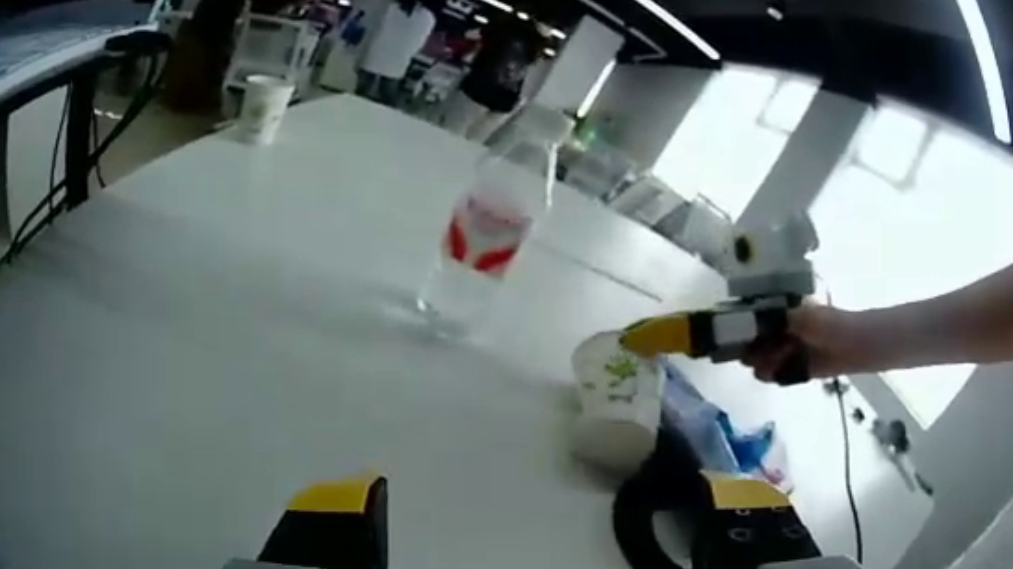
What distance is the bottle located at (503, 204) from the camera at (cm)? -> I'd estimate 23.5cm.
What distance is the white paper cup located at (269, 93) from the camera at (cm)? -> I'd estimate 35.2cm.
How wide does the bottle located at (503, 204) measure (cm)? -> 4.8cm
